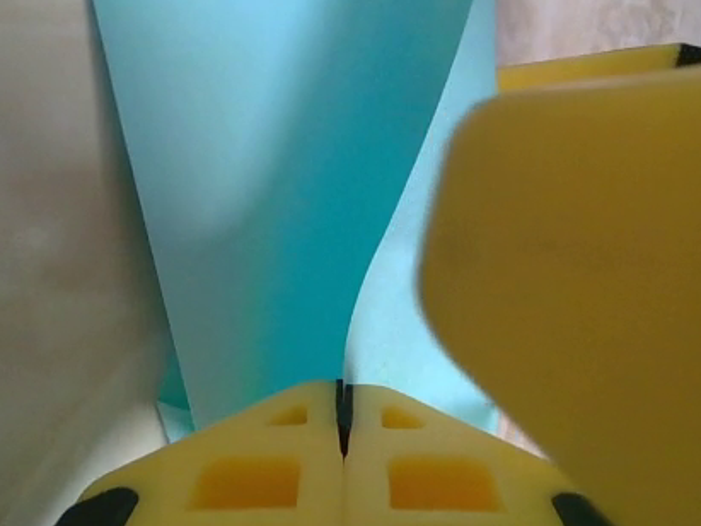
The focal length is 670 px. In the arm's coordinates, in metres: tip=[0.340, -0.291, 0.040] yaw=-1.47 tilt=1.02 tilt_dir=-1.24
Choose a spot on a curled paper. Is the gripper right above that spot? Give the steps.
Curled paper: pixel (301, 50)
Spot straight below the gripper: (238, 379)
Error right in the image ≈ 0.016 m
Error up in the image ≈ 0.050 m
Image right, in the arm's axes = (cos(yaw), sin(yaw)) = (cos(-1.47), sin(-1.47)) = (0.101, -0.995)
Image up, in the arm's axes = (-sin(yaw), cos(yaw)) = (0.995, 0.101)
Move = error right * image right + error up * image up = 0.016 * (0.101, -0.995) + 0.050 * (0.995, 0.101) = (0.051, -0.011) m
Target = tip + move = (0.340, -0.291) + (0.051, -0.011) = (0.391, -0.302) m
Distance to move = sqrt(0.051^2 + (-0.011)^2) = 0.052 m
Lined up (within 0.02 m)? 0.052 >= 0.02, so no
